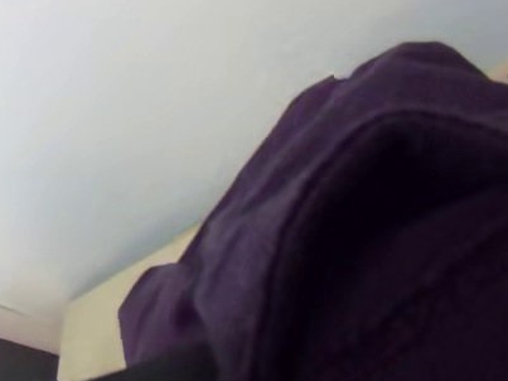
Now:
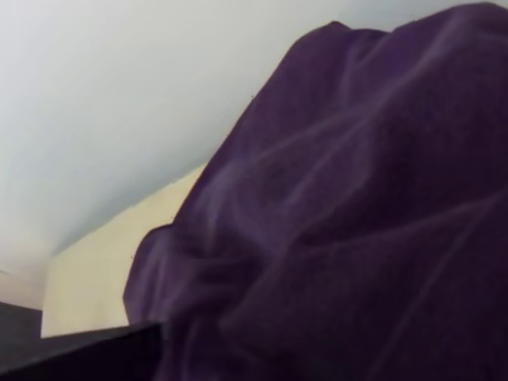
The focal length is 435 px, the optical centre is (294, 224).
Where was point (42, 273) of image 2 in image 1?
[59, 316]
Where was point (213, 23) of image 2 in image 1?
[229, 81]
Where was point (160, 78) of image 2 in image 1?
[179, 133]
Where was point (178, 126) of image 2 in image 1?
[196, 179]
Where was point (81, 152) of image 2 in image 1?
[102, 200]
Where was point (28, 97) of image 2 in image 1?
[52, 146]
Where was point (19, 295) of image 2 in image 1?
[35, 338]
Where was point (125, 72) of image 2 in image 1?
[146, 126]
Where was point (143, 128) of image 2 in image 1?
[162, 179]
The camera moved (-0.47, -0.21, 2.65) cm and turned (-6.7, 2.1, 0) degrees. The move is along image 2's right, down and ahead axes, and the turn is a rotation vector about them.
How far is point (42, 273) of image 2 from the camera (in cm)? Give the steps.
Same point in image 1: (59, 316)
Lens distortion: too large to triangulate
Depth: about 123.6 cm
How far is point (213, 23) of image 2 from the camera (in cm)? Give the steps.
Same point in image 1: (229, 81)
Lens distortion: too large to triangulate
Depth: about 44.1 cm
